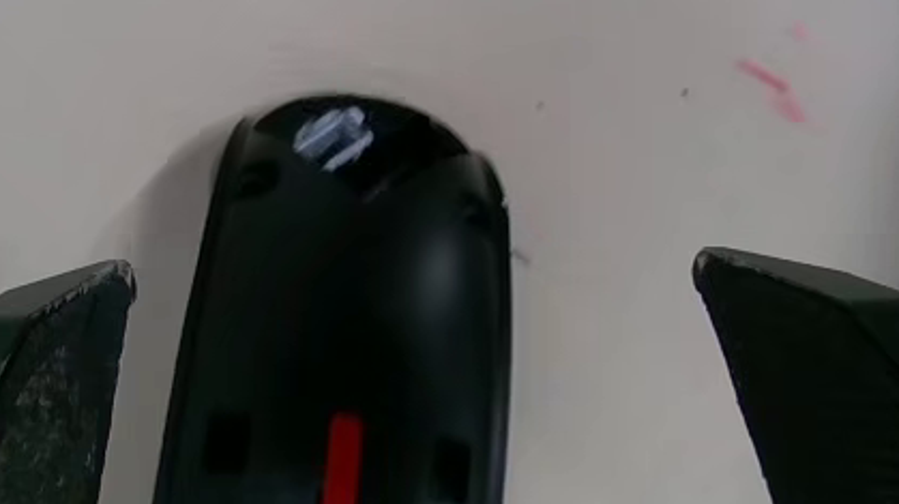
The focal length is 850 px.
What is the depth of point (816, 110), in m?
0.21
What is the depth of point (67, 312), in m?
0.08
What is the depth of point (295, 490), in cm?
13.2
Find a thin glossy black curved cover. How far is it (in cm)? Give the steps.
Pixel: (340, 425)
Endpoints: (185, 329), (508, 375)
Size in pixels = √((508 − 185)² + (375 − 329)²) = 326 px
Physical size ≈ 5.6 cm
Distance from the camera = focal length × physical size ÷ size in pixels = 850 × 5.6 ÷ 326 = 14.6 cm
